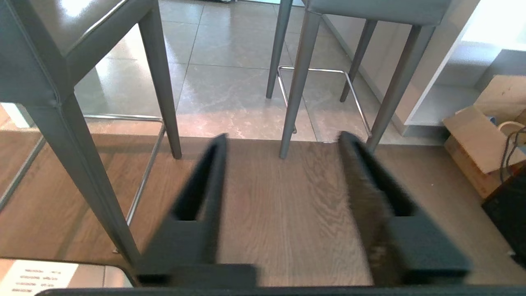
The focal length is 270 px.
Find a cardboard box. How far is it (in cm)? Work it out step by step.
Pixel: (475, 143)
Edges: (464, 173), (498, 75)
Size in the image = √((498 − 464)² + (173 − 75)²) = 104 px
Real size ≈ 38.4 cm
Distance from the camera = focal length × real size / size in the image = 270 × 38.4 / 104 = 99.7 cm
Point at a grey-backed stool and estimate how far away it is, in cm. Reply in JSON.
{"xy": [421, 13], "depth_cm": 67.8}
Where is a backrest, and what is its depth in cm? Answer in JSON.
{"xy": [31, 60], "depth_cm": 26.4}
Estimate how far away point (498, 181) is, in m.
0.93
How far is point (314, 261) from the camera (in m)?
0.75
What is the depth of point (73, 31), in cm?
34.1
